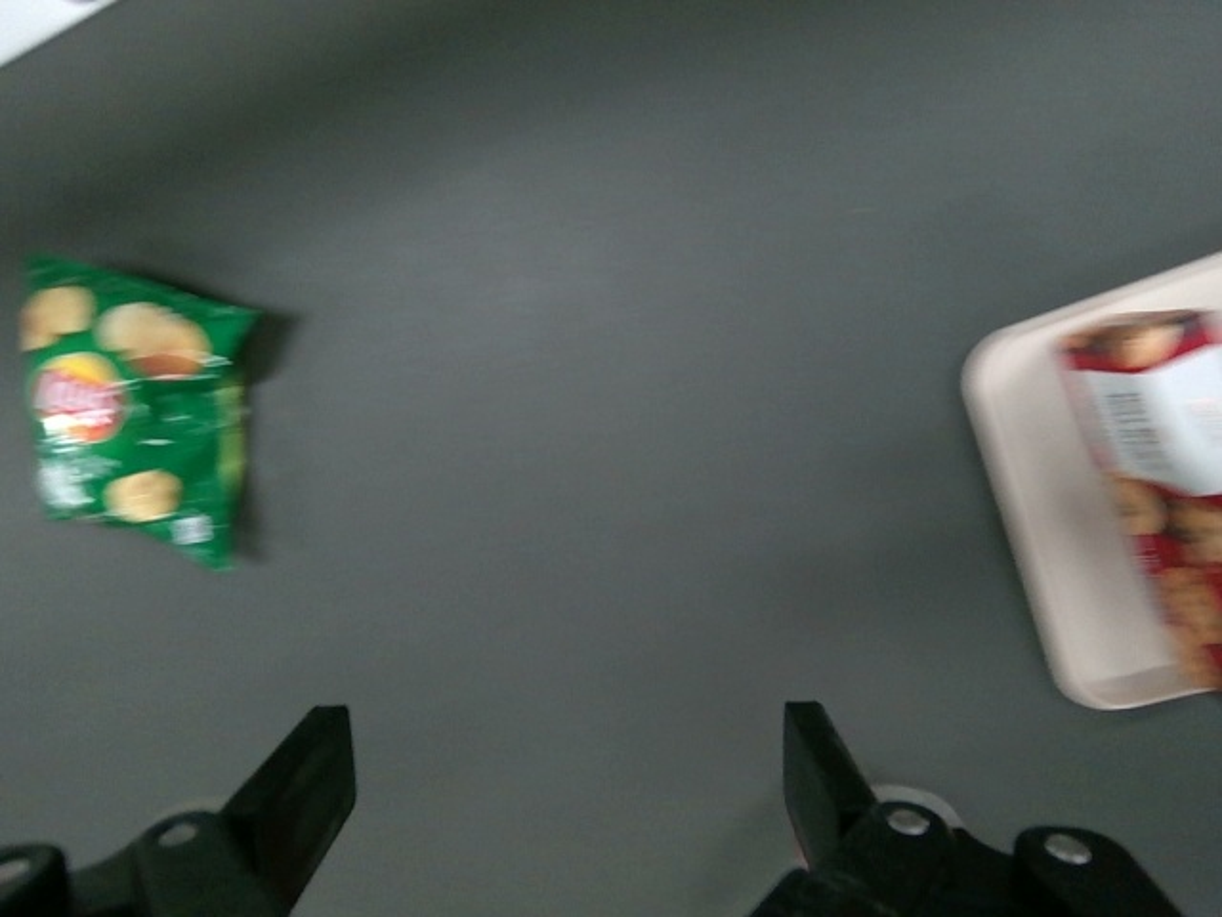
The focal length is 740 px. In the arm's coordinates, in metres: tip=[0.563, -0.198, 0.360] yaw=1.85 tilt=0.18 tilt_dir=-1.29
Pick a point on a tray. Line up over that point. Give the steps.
Tray: pixel (1032, 495)
Spot straight below the gripper: (689, 458)
Gap right in the picture: about 0.221 m
Gap up in the picture: about -0.021 m
Picture right, in the arm's axes = (cos(yaw), sin(yaw)) = (cos(1.85), sin(1.85)) = (-0.276, 0.961)
Picture up, in the arm's axes = (-sin(yaw), cos(yaw)) = (-0.961, -0.276)
Move = gap right * picture right + gap up * picture up = 0.221 * (-0.276, 0.961) + (-0.021) * (-0.961, -0.276) = (-0.041, 0.218) m
Goal = tip + move = (0.563, -0.198) + (-0.041, 0.218) = (0.522, 0.020) m
Distance to move = sqrt((-0.041)^2 + 0.218^2) = 0.222 m
Lined up before moving (within 0.02 m)? 0.222 >= 0.02, so no
